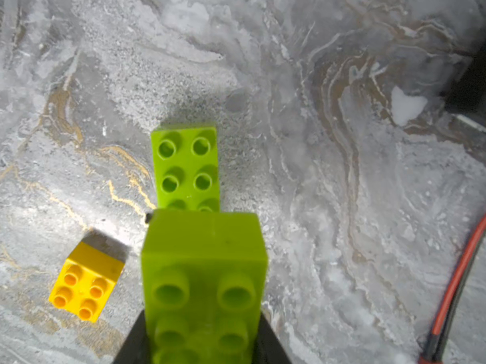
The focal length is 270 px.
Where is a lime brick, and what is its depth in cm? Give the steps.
Pixel: (203, 270)
Endpoints: (145, 305), (260, 315)
Size in the image = √((260 - 145)² + (315 - 305)²) = 115 px
True size ≈ 3.2 cm
Distance = focal length × true size / size in the image = 270 × 3.2 / 115 = 7.5 cm
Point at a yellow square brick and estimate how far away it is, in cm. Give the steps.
Pixel: (85, 284)
Endpoints: (61, 270), (109, 295)
Size in the image = √((109 - 61)² + (295 - 270)²) = 54 px
True size ≈ 3.1 cm
Distance = focal length × true size / size in the image = 270 × 3.1 / 54 = 15.5 cm
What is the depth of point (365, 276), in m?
0.18
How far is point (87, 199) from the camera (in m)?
0.17
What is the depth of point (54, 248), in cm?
17.5
